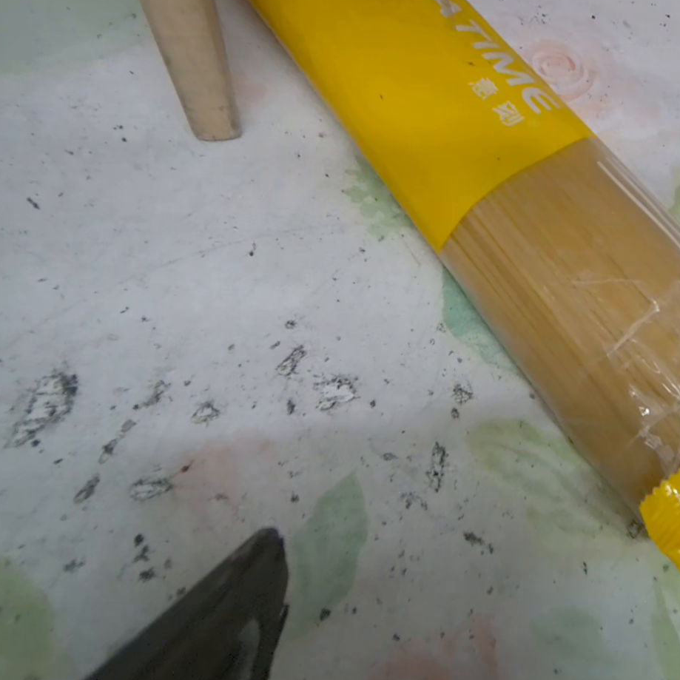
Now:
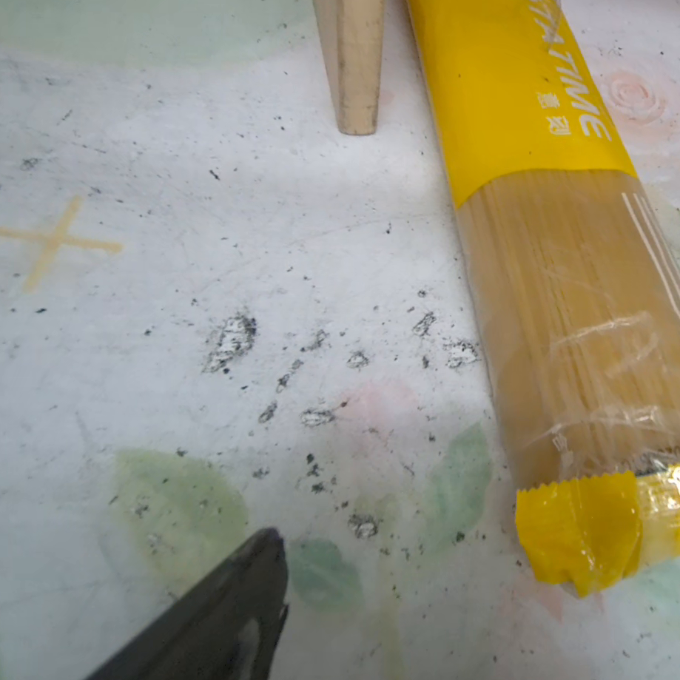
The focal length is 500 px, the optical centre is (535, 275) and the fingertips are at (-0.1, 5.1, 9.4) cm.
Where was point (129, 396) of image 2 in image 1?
out of view
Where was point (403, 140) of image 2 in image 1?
[275, 142]
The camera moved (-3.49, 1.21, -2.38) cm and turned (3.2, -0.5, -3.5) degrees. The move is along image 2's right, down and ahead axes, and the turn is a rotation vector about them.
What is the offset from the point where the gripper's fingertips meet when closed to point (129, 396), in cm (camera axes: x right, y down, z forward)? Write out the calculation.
In image 1: out of view, so can't triangulate
Depth: about 13.7 cm
Right of the camera: about -11.1 cm
Down from the camera: about 3.1 cm
Offset = (right, down, depth) - fingertips = (-11.1, 3.1, 13.7) - (-0.1, 5.1, 9.4) = (-11.0, -2.0, 4.3) cm
Would the fingertips close on that exact spot? no
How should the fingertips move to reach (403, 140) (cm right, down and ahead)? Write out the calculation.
In image 1: (275, 142)
Lens distortion: small
With the camera's turn undone = (275, 142) rotated by (-3.2, 0.5, 3.5) degrees = (292, 157)
Shift in x = 292 - 403 = -111 px
Pixels from centre = 292 - 535 = -243 px
Depth = (focal length * move right - pixels from centre * move ahead) / shift = (500 * (-3.49) - (-243) * (-2.38)) / (-111) = (-1745 - 578.34) / (-111) = -2323.34 / (-111) = 20.9 cm
Right of the camera: about -5.5 cm
Down from the camera: about -5.3 cm
Offset = (right, down, depth) - fingertips = (-5.5, -5.3, 20.9) - (-0.1, 5.1, 9.4) = (-5.4, -10.4, 11.5) cm
Would the fingertips close on that exact spot? no
